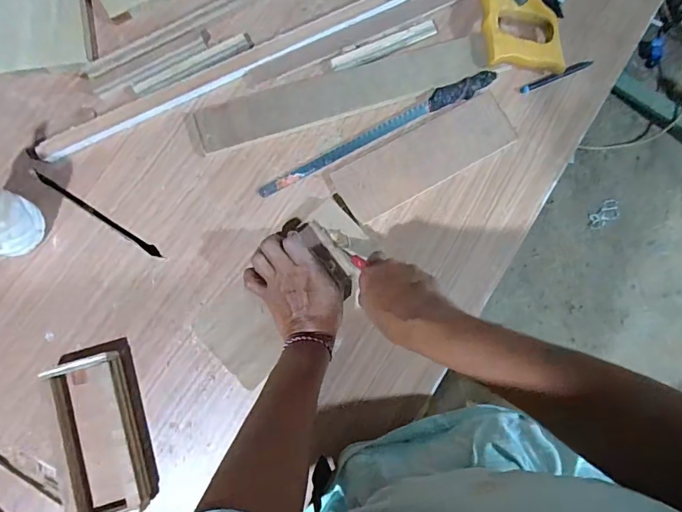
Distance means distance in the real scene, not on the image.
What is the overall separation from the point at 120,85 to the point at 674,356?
58.46 inches

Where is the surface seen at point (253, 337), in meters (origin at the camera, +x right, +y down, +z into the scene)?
(-0.093, 0.087, 0.481)

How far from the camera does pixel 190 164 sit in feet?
1.697

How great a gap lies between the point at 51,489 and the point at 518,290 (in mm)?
1132

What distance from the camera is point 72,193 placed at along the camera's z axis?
51.0 centimetres

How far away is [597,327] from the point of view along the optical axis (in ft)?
4.191

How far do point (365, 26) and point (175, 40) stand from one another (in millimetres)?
226

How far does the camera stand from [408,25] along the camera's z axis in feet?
1.827

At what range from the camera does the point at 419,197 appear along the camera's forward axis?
52.6cm

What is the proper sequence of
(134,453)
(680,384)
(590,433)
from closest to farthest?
(590,433)
(134,453)
(680,384)

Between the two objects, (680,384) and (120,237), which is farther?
(680,384)

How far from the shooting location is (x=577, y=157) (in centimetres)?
134.3

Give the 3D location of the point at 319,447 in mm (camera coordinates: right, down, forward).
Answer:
(-22, 201, 472)

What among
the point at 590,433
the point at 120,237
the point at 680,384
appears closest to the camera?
the point at 590,433

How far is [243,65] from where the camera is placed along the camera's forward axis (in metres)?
0.533

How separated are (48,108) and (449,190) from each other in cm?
47.5

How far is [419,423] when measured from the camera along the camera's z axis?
0.477m

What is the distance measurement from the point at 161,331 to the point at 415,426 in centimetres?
29.4

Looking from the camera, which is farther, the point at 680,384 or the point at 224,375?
the point at 680,384

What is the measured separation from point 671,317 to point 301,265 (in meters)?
1.312

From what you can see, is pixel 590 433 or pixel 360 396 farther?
pixel 360 396

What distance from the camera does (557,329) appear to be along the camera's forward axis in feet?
4.125

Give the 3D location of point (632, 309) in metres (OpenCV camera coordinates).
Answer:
(0.848, 0.155, 1.271)
